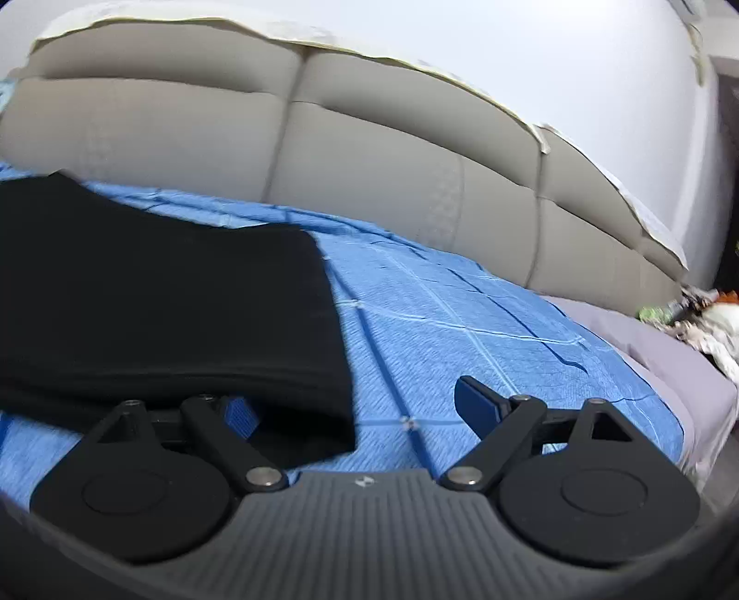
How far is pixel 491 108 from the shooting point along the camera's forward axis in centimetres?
66.5

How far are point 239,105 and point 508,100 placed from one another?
0.65 metres

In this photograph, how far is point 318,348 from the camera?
5.98 inches

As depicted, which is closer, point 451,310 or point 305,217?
point 451,310

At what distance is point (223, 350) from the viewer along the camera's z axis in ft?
0.43

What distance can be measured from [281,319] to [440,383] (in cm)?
9.6

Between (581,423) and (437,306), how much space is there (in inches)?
9.36

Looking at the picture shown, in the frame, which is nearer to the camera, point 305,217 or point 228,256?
point 228,256

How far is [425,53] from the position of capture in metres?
0.64

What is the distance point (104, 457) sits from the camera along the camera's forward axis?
5.1 centimetres

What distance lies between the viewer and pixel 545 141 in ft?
2.44

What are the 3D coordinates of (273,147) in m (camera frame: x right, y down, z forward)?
(-0.156, -0.255, 0.551)

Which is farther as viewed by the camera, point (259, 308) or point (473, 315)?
point (473, 315)

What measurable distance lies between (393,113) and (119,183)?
51.2 centimetres

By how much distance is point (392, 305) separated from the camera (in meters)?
0.27

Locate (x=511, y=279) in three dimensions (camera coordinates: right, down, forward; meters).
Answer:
(0.325, -0.034, 0.717)

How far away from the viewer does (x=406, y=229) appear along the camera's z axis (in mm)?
612

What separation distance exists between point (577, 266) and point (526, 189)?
10.24 inches

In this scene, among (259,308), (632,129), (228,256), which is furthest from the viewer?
(632,129)

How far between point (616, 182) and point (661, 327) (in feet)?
1.80

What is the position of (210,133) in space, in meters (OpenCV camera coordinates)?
(-0.256, -0.270, 0.495)

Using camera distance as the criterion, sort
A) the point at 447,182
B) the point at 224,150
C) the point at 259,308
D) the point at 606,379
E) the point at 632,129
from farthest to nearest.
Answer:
the point at 632,129 → the point at 447,182 → the point at 224,150 → the point at 606,379 → the point at 259,308

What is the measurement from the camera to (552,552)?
0.03 metres
